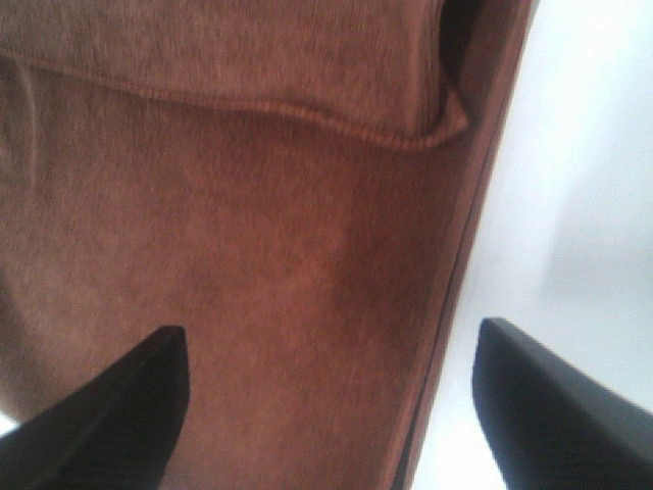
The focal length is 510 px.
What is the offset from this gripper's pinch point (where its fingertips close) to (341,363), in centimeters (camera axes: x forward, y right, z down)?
(6.1, 0.5, 1.7)

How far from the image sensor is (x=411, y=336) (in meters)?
0.171

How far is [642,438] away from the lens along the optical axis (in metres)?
0.071

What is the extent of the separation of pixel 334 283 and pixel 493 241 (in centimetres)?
5.5

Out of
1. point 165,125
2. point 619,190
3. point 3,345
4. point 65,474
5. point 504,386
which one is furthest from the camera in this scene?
point 3,345

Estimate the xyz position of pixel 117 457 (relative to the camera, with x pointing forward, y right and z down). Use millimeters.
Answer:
(84, -34, 37)

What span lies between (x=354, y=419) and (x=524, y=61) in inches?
5.12

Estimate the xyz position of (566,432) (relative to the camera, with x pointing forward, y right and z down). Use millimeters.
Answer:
(80, 37, 32)

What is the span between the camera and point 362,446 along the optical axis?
181mm

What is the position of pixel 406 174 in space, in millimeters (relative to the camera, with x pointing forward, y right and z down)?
(166, 26, -17)

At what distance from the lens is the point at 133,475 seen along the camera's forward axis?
0.294 ft

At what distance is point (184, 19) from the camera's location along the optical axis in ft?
0.625

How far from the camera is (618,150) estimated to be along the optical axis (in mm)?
145

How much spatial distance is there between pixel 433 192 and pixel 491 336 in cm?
6.5

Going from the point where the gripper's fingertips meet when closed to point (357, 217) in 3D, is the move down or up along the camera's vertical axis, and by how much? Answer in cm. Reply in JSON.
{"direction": "up", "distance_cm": 3.5}

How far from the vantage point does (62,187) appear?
0.222m

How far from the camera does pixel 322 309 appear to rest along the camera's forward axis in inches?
7.18

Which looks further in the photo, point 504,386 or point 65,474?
point 504,386

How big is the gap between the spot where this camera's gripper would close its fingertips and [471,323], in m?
0.065

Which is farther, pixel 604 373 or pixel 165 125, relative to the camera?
pixel 165 125

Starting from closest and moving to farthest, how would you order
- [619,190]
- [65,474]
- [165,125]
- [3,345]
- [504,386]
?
[65,474], [504,386], [619,190], [165,125], [3,345]

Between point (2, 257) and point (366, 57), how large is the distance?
193 mm

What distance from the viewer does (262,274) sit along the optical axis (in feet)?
0.624

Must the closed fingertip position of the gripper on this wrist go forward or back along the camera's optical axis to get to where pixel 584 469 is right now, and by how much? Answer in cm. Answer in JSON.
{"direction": "back", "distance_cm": 4.5}

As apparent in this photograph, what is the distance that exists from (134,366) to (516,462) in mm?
75

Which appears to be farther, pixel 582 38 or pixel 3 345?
pixel 3 345
